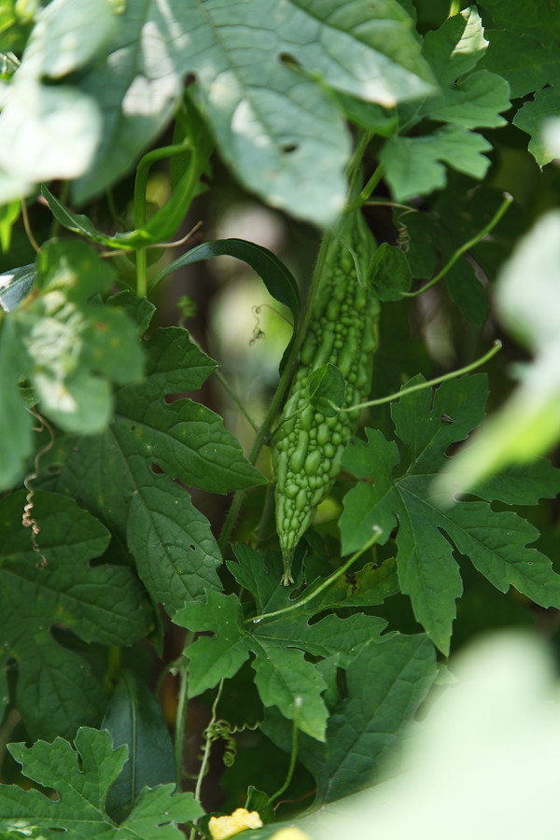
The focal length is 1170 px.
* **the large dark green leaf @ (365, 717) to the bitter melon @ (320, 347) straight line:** 19.5 centimeters
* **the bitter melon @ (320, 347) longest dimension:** 20.1 centimeters
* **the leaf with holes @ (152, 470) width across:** 15.2 centimeters
